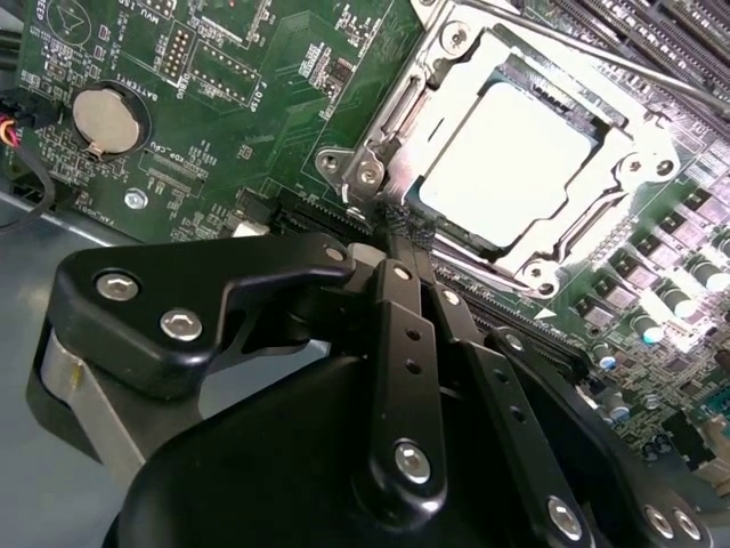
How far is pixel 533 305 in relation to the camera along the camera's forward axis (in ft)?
0.579

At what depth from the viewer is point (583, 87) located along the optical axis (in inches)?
5.21

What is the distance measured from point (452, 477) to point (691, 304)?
14.2 centimetres

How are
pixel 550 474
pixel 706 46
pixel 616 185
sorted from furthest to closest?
pixel 616 185
pixel 706 46
pixel 550 474

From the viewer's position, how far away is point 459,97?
0.428 feet

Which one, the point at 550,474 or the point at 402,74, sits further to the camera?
the point at 402,74

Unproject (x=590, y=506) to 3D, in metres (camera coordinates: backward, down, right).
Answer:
(-0.084, 0.044, 0.043)

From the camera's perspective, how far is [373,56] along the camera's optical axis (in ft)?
0.432

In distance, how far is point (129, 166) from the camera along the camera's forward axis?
15.1cm

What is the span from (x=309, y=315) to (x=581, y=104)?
4.01 inches

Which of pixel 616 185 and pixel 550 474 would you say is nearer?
pixel 550 474

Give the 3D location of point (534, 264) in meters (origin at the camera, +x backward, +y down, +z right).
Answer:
(-0.159, -0.003, 0.060)

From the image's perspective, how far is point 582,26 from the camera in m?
0.124

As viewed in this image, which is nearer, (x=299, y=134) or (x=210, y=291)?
(x=210, y=291)

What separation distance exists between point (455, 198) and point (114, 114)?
0.355 feet

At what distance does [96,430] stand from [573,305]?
6.43 inches

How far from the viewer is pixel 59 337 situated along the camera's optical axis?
71 millimetres

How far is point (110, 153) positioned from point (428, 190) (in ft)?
0.335

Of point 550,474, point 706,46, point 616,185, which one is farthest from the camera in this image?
point 616,185

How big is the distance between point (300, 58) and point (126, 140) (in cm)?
6.0

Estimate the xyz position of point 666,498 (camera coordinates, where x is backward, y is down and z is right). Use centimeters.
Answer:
(-8.2, 4.2, 5.6)

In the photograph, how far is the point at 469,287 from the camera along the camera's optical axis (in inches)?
6.78

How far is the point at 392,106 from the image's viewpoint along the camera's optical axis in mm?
134
